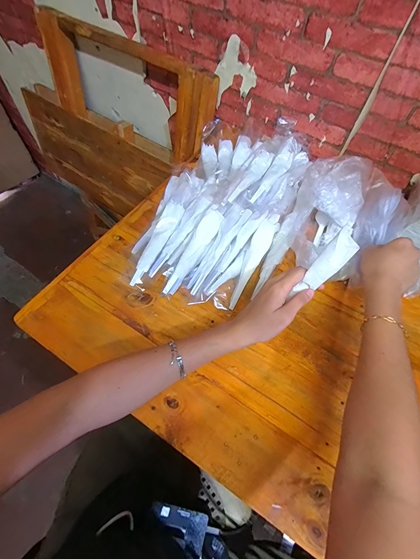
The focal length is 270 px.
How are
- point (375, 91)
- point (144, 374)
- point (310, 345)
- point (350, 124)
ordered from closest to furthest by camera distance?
point (144, 374) < point (310, 345) < point (375, 91) < point (350, 124)

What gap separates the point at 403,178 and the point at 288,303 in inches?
16.28

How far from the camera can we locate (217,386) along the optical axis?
0.364 m

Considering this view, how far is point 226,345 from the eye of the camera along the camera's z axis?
13.37 inches

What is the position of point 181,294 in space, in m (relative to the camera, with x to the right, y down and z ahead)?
(-0.045, 0.024, 0.425)

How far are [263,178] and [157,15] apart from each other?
16.17 inches

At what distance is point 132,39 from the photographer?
62.5cm

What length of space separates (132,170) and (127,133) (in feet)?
0.328

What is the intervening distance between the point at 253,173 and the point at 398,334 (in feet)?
1.170

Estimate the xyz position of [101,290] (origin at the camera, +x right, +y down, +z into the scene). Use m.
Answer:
(-0.166, 0.018, 0.417)

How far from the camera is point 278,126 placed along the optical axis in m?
0.572

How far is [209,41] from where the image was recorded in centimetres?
53.7

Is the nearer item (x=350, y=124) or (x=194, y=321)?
(x=194, y=321)

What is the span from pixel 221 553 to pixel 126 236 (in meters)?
0.486

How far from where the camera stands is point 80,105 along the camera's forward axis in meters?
0.833

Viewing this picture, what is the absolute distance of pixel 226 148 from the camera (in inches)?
22.44

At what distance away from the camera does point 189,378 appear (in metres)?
0.367

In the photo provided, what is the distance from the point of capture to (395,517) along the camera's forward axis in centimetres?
18.4

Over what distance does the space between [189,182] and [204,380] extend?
33.2 cm

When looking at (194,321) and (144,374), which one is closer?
(144,374)

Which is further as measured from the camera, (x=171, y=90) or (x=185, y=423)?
(x=171, y=90)

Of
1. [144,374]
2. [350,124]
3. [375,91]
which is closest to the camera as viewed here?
[144,374]

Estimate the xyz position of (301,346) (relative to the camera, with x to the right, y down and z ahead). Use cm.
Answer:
(13.5, 9.8, 39.9)
